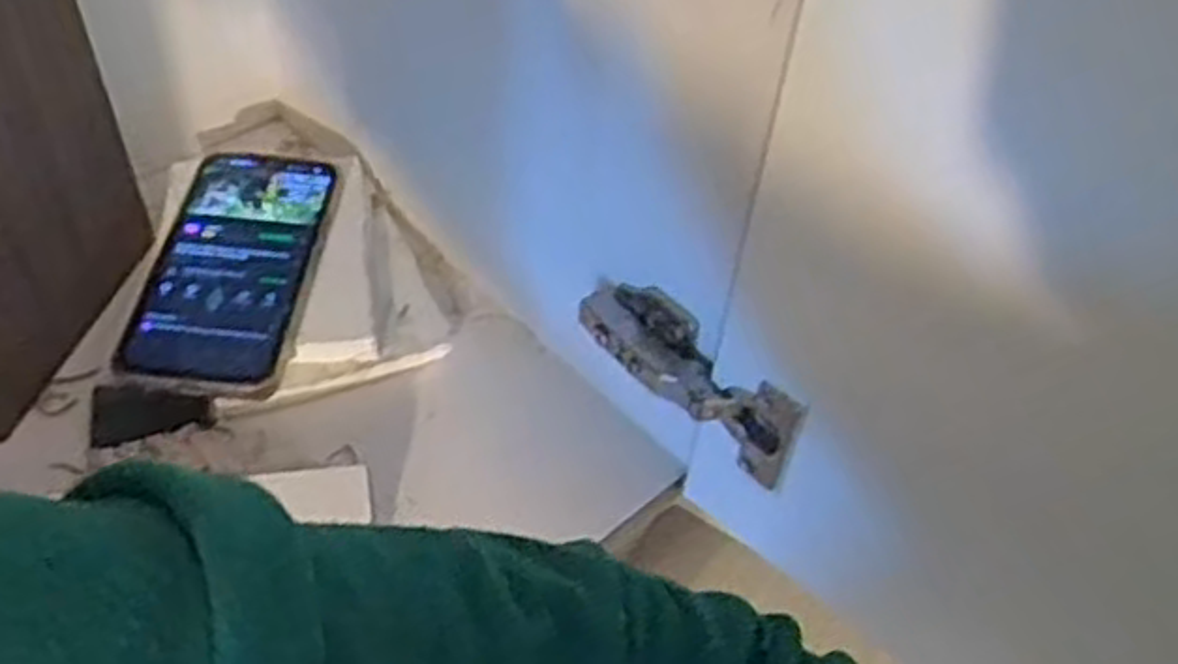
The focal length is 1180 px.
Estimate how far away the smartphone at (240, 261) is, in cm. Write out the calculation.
Opposite edges: (262, 154), (190, 393)
True span across the line of sight ≈ 13.2 cm
Apparent span = √((262 − 190)² + (393 − 154)²) = 250 px
Depth = focal length × true span / apparent span = 1180 × 13.2 / 250 = 62.3 cm
